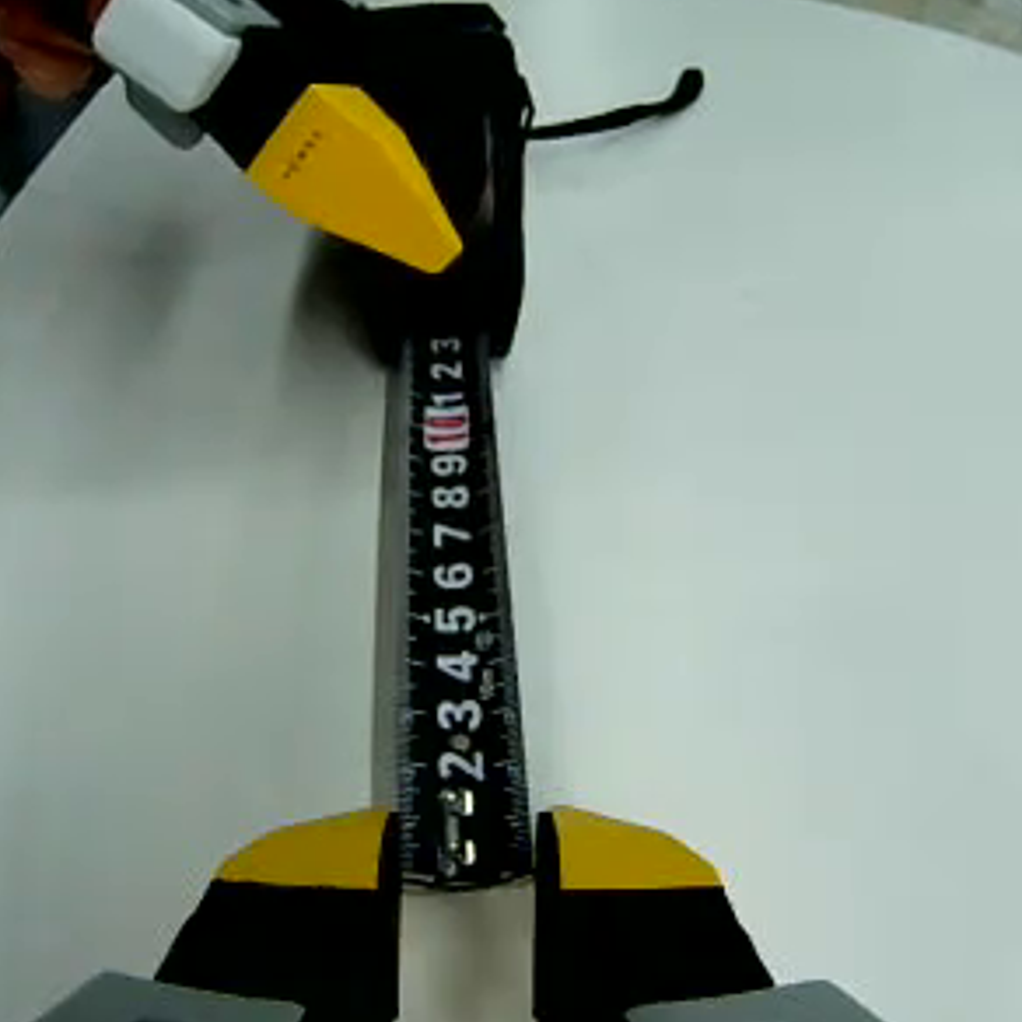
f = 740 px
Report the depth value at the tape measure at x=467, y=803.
11.4 cm
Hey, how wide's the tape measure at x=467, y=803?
2.0 cm
